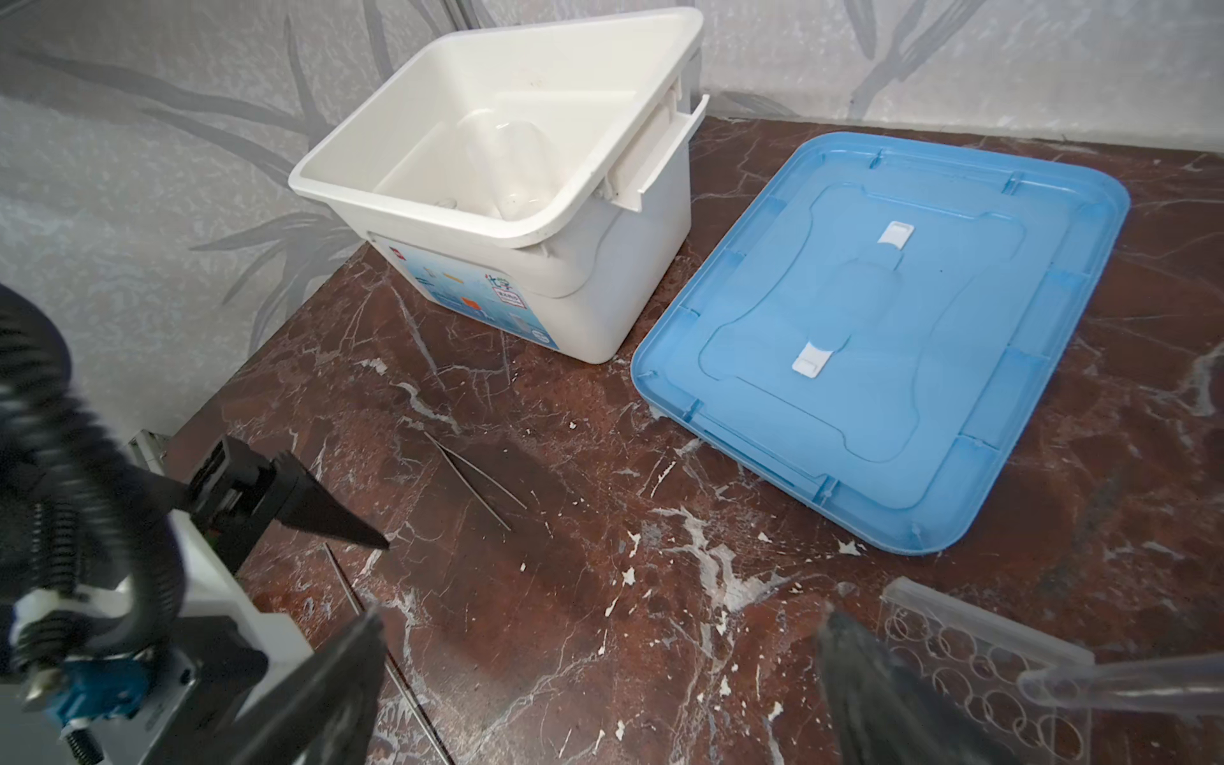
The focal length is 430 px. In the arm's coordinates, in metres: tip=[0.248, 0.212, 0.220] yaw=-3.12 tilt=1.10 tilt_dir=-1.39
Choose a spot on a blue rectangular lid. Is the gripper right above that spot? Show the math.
Blue rectangular lid: at (880, 345)
Where the gripper would land: (699, 676)
Gap right in the image ≈ 0.164 m
Gap up in the image ≈ 0.193 m
Image right, in the arm's axes = (cos(yaw), sin(yaw)) = (cos(-3.12), sin(-3.12)) = (-1.000, -0.022)
Image up, in the arm's axes = (-sin(yaw), cos(yaw)) = (0.022, -1.000)
Move = gap right · image right + gap up · image up = 0.164 · (-1.000, -0.022) + 0.193 · (0.022, -1.000) = (-0.160, -0.197) m
New position = tip + move = (0.248, 0.212) + (-0.160, -0.197) = (0.088, 0.015) m
Length of the move = √((-0.160)² + (-0.197)²) = 0.254 m
Lined up (within 0.02 m)? 0.254 ≥ 0.02, so no
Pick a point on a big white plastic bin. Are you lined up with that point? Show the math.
Big white plastic bin: at (597, 312)
Where the gripper would land: (699, 676)
Gap right in the image ≈ -0.039 m
Gap up in the image ≈ 0.227 m
Image right, in the arm's axes = (cos(yaw), sin(yaw)) = (cos(-3.12), sin(-3.12)) = (-1.000, -0.022)
Image up, in the arm's axes = (-sin(yaw), cos(yaw)) = (0.022, -1.000)
Move = gap right · image right + gap up · image up = -0.039 · (-1.000, -0.022) + 0.227 · (0.022, -1.000) = (0.044, -0.226) m
New position = tip + move = (0.248, 0.212) + (0.044, -0.226) = (0.292, -0.014) m
Length of the move = √(0.044² + (-0.226)²) = 0.230 m
Lined up (within 0.02 m)? 0.230 ≥ 0.02, so no
